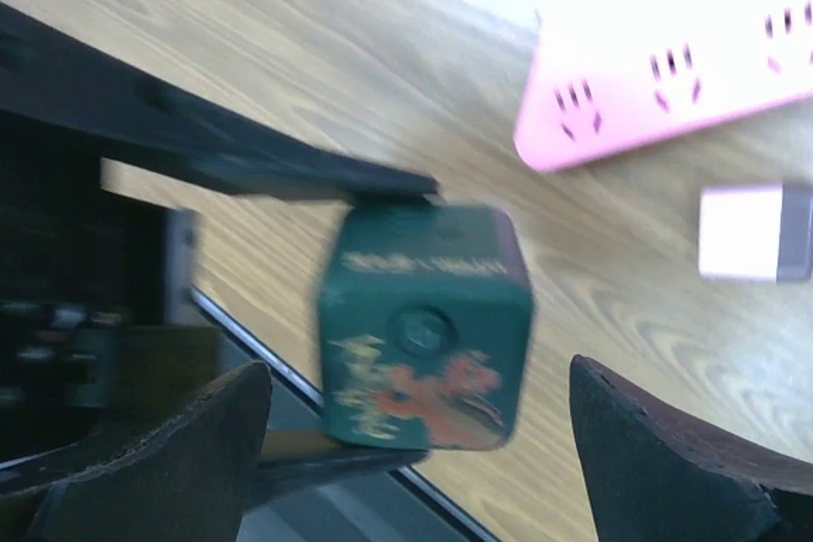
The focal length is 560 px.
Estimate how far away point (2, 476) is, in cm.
7.8
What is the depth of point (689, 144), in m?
0.262
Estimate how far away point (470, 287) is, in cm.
13.7
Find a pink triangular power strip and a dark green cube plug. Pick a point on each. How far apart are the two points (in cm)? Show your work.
Pink triangular power strip: at (640, 67), depth ≈ 23.2 cm
Dark green cube plug: at (426, 302), depth ≈ 13.7 cm
Gap in the image plane ≈ 13.1 cm
Depth gap = 23.2 - 13.7 = 9.5 cm
Total distance = √(gap in the image plane² + depth gap²) = √(13.1² + 9.5²) = 16.2 cm
